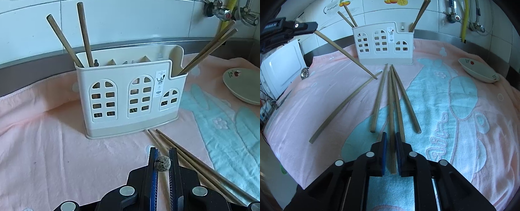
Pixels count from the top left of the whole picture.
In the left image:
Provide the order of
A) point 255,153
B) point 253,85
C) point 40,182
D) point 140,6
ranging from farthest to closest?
1. point 253,85
2. point 140,6
3. point 255,153
4. point 40,182

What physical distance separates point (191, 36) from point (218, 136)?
0.295 metres

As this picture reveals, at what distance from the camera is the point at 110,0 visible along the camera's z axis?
1.182 ft

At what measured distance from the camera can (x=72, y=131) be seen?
1.162ft

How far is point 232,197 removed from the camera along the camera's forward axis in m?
0.239

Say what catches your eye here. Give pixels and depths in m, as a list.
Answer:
- white utensil holder (131, 103): 0.317 m
- small plate (252, 86): 0.482 m
- pink towel (38, 153): 0.307 m

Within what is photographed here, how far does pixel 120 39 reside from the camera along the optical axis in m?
0.424

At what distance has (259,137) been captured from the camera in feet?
1.110

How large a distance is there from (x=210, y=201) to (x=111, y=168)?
0.243 metres

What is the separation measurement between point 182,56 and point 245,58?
418 millimetres

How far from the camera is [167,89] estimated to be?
329 millimetres

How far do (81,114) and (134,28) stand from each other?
228 millimetres

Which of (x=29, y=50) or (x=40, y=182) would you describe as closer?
(x=40, y=182)

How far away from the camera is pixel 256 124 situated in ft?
1.213

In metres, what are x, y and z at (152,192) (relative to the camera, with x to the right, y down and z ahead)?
(0.009, 0.039, 0.079)

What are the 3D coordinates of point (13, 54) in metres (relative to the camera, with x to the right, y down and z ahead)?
(-0.256, -0.106, 0.343)

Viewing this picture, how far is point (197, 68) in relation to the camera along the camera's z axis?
0.519 metres

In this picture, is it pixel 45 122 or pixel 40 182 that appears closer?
pixel 40 182
